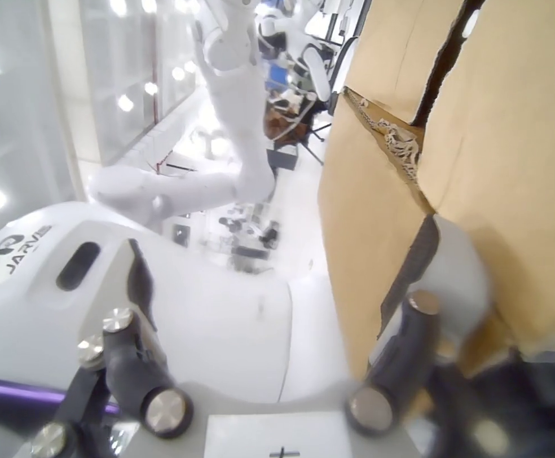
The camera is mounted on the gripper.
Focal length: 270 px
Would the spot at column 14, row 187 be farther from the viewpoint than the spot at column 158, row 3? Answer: No
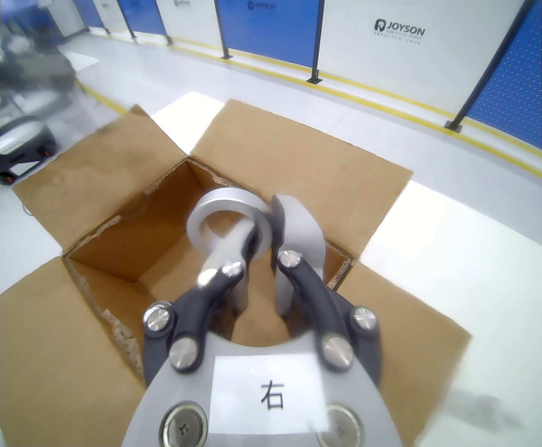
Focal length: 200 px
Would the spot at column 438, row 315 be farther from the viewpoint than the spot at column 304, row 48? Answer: No
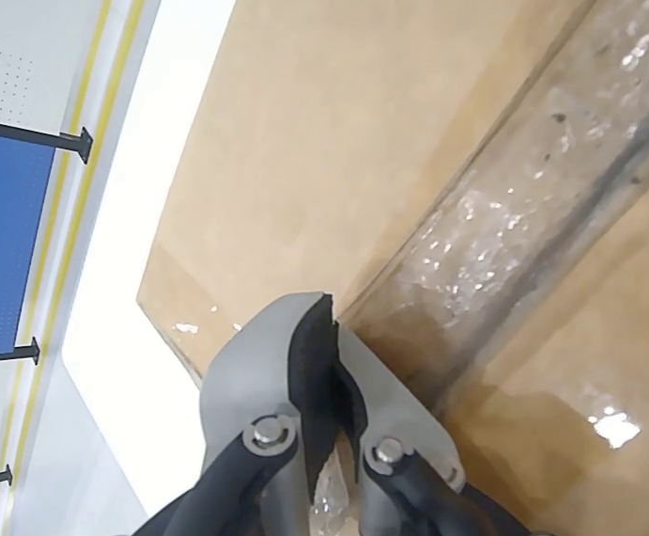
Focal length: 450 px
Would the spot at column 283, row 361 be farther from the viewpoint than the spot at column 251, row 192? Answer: No
